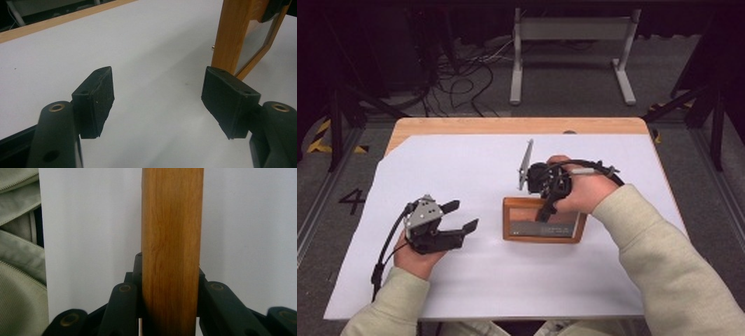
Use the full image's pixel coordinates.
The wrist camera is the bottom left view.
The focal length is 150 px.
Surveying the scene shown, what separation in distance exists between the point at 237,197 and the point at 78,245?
212 mm

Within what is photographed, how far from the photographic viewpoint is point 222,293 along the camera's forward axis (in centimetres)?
6.8

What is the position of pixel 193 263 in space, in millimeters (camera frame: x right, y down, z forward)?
(20, 5, 67)

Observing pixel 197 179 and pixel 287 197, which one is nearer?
pixel 197 179

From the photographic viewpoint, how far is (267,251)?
0.590ft

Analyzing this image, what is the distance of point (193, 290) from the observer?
0.224 feet

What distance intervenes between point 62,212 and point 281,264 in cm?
28.6

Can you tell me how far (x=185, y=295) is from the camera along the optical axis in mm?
68

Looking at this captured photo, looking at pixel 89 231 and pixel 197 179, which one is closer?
pixel 197 179

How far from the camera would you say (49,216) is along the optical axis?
8.34 inches

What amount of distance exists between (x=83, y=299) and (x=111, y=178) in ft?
0.566

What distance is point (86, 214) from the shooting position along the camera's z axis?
205mm

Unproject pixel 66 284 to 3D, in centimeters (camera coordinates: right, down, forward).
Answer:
(-11.8, 4.7, 22.1)

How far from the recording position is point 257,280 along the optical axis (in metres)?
0.185

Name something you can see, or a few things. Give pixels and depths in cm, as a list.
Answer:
- rail (171,238): 6.5 cm

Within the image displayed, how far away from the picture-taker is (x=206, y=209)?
184 millimetres

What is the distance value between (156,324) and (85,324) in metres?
0.032
